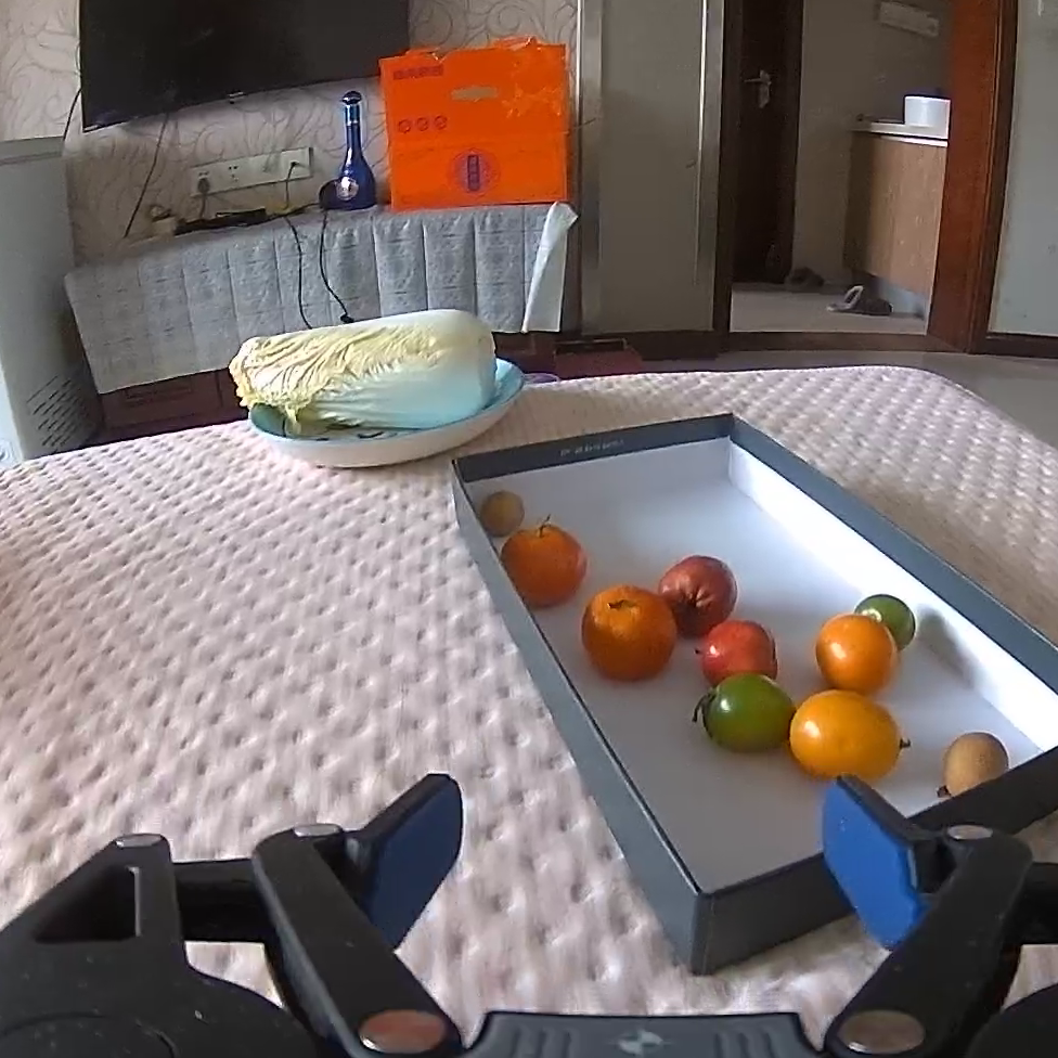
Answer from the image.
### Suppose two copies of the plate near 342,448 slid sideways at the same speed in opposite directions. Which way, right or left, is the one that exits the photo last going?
Right.

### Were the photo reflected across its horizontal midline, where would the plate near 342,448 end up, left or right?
Left.

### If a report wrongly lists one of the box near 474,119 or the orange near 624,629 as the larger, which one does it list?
The orange.

